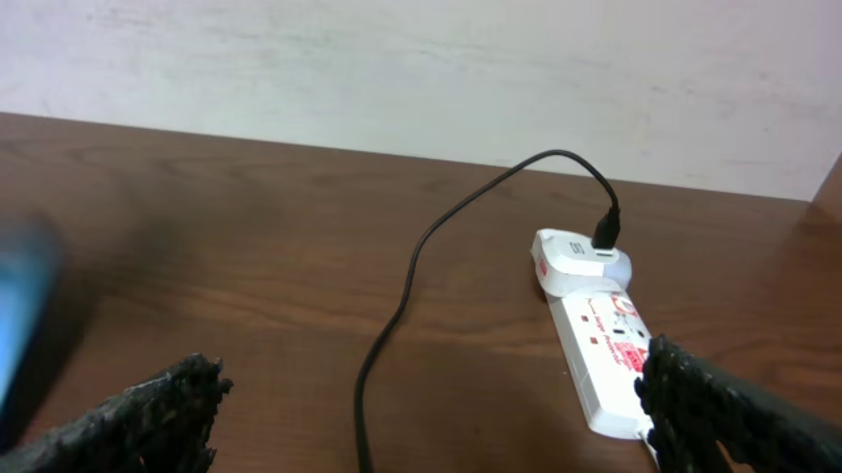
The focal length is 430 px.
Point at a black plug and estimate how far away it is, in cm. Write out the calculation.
Position in the image: (607, 231)
Edges: (600, 249), (616, 206)
Size in the image = √((616 − 600)² + (249 − 206)²) = 46 px
Real size ≈ 4.0 cm
Depth = focal length × real size ÷ size in the image = 430 × 4.0 ÷ 46 = 37.4 cm
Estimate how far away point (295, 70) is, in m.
0.540
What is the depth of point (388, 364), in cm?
29.7
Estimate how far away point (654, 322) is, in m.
0.359
